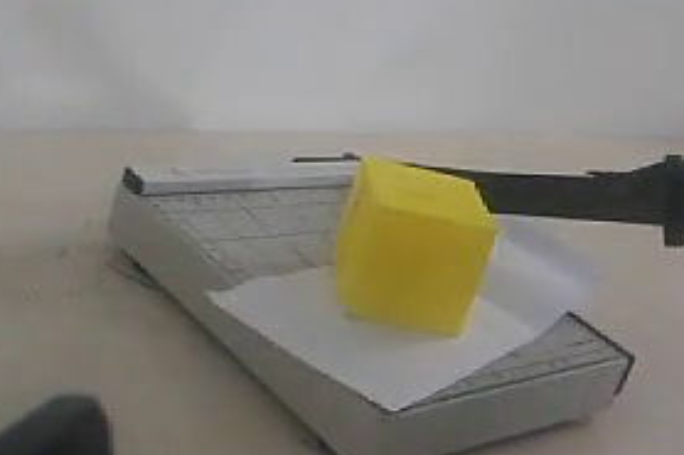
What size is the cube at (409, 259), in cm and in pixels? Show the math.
True size: about 7.8 cm
Opposite edges: (393, 323), (432, 174)
Size in pixels = sqrt((432 - 393)^2 + (323 - 174)^2) = 154 px
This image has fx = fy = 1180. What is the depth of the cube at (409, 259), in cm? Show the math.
Distance = focal length * true size / size in pixels = 1180 * 7.8 / 154 = 59.8 cm
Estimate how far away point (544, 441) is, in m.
0.587
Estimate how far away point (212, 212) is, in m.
0.621
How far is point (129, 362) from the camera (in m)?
0.538
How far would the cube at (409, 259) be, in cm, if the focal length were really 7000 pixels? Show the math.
Distance = focal length * true size / size in pixels = 7000 * 7.8 / 154 = 354.5 cm
